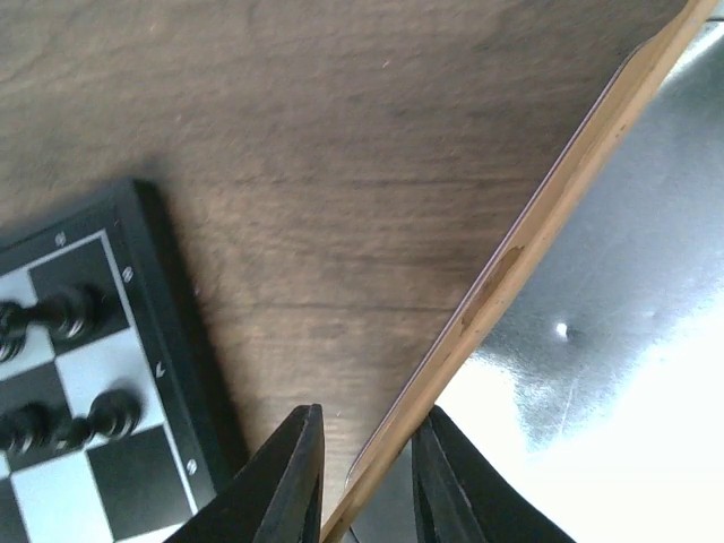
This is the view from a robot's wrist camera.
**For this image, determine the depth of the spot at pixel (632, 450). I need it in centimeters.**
12.1 centimeters

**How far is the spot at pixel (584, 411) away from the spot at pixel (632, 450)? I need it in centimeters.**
1.6 centimeters

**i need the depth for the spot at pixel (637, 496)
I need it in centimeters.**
12.1 centimeters

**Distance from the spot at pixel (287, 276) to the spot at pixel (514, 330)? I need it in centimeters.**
7.2 centimeters

